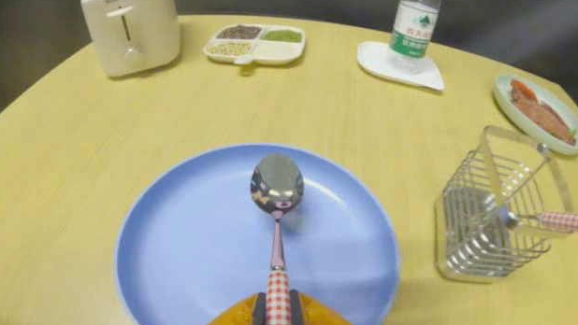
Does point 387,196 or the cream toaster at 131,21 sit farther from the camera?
The cream toaster at 131,21.
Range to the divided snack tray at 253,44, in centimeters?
Approx. 45.8 centimeters.
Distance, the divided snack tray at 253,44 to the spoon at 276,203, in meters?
Approx. 0.362 meters.
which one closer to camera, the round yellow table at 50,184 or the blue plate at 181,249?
The blue plate.
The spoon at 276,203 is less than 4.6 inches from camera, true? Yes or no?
No.
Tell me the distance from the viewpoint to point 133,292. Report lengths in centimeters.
Approx. 17.1 centimeters.
